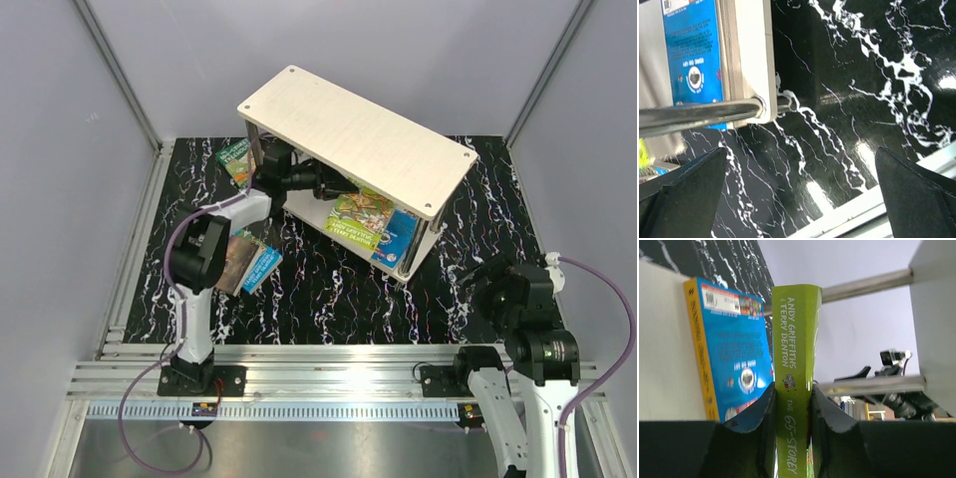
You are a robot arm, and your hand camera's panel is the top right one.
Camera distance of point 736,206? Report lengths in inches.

Around 19.0 in.

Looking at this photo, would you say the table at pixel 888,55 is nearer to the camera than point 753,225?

Yep.

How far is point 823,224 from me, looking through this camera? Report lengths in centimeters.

Its depth is about 38.2 cm.

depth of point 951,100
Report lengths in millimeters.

270 mm or so.

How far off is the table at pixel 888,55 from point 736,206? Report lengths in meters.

0.367 m

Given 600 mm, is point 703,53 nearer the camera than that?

Yep.

